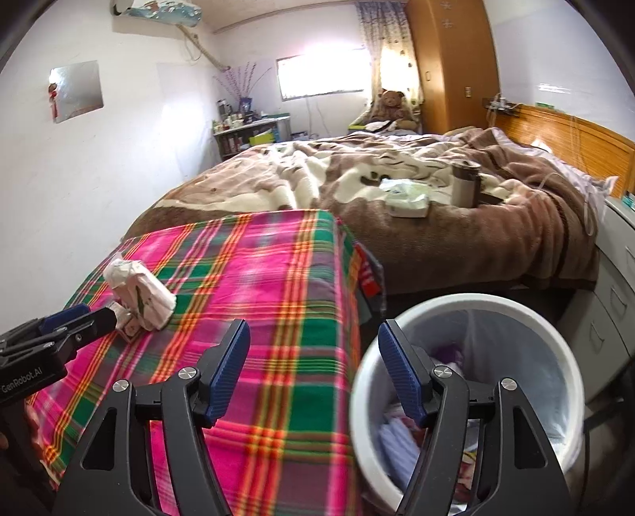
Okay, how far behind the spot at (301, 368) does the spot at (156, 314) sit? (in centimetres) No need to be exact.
6

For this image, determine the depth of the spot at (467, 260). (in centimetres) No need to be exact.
48

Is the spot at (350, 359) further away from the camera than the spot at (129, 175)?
no

